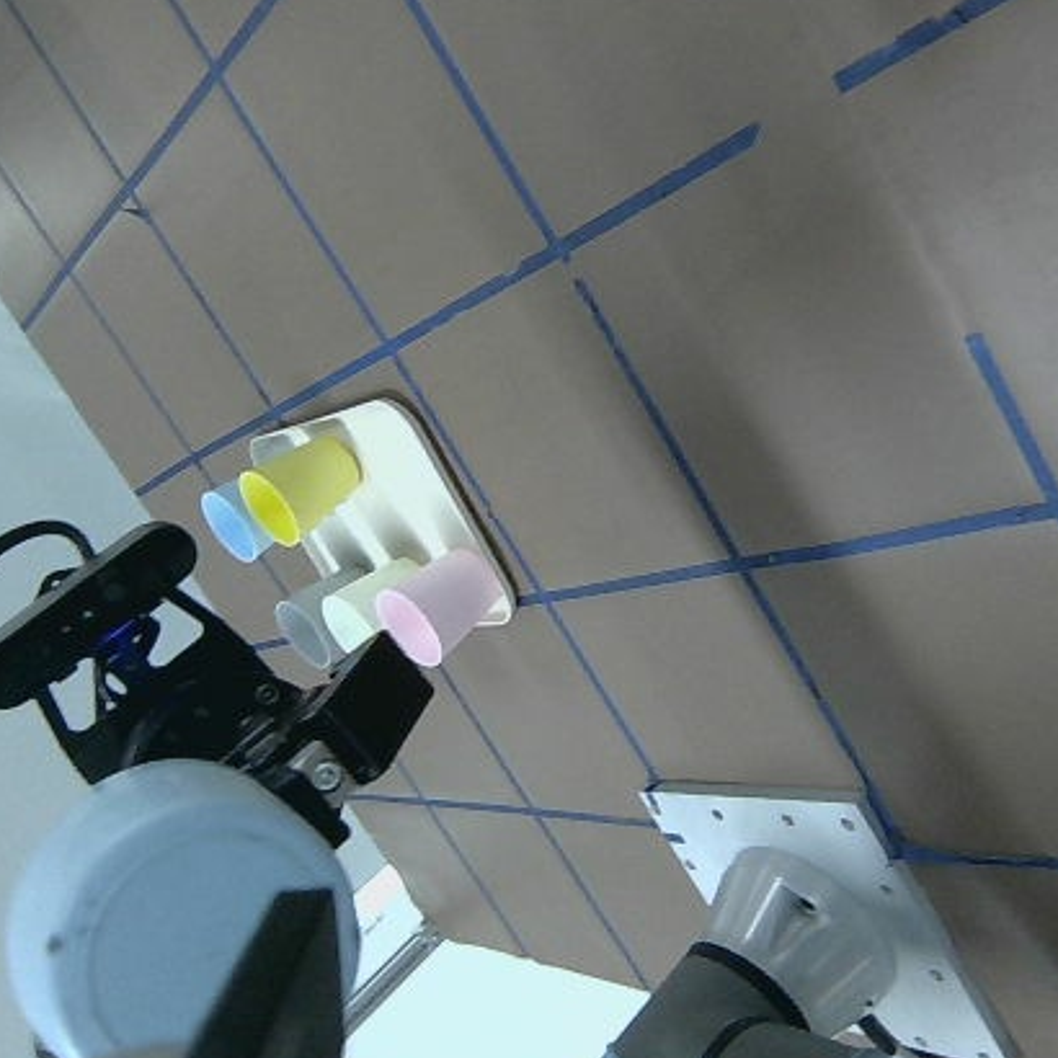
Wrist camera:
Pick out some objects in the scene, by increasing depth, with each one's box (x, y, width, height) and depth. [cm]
yellow cup: [240, 436, 121, 111], 102.5 cm
white tray: [250, 397, 266, 230], 105.4 cm
light blue cup: [201, 480, 73, 83], 112.7 cm

